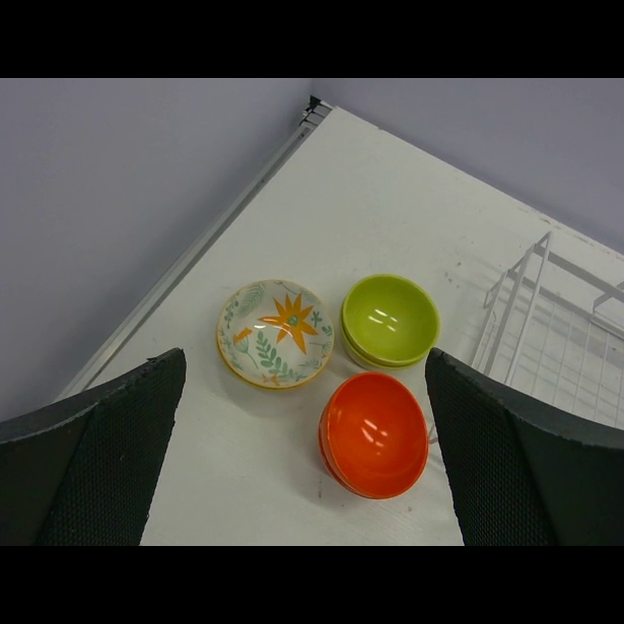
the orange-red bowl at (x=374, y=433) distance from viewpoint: 40.6 centimeters
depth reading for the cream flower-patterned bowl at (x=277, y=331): 45.7 centimeters
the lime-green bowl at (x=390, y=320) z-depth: 47.5 centimeters
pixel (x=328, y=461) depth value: 35.9 centimeters
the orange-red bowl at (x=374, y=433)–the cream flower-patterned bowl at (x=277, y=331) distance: 15.6 centimeters
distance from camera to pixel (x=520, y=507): 7.9 centimeters
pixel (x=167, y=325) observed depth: 46.0 centimeters
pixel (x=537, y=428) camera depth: 7.6 centimeters
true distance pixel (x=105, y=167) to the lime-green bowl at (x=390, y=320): 33.5 centimeters
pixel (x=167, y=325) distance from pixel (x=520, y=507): 43.5 centimeters
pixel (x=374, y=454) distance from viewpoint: 40.0 centimeters
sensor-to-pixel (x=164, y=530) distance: 36.5 centimeters
